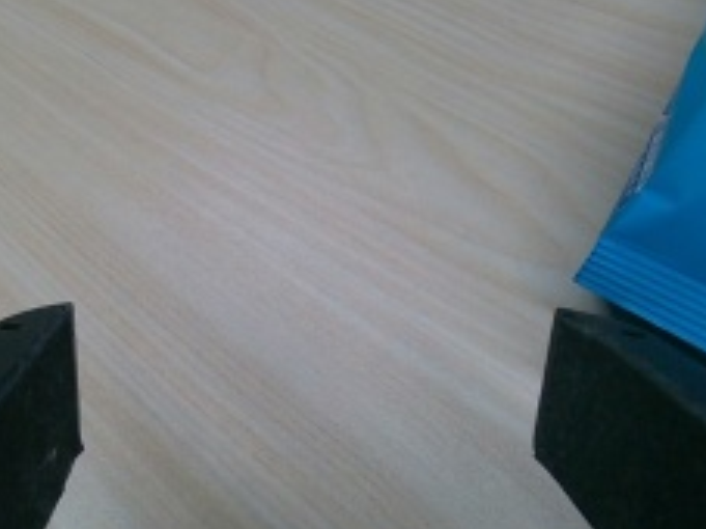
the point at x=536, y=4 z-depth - 25.2 centimetres
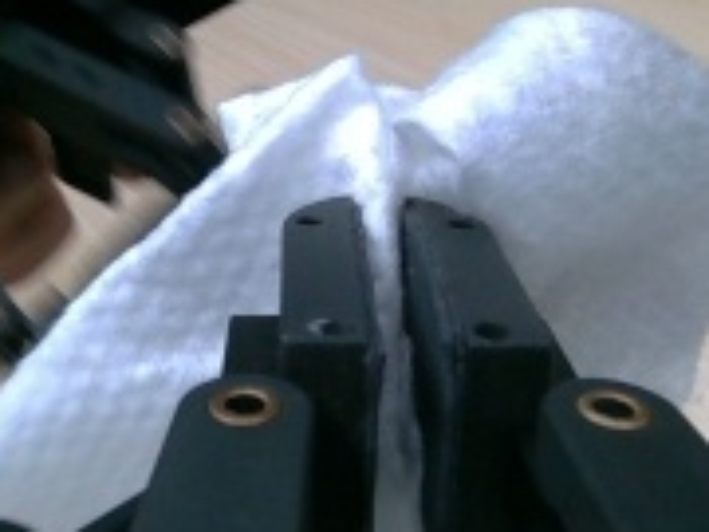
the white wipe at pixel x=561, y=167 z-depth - 11.7 centimetres
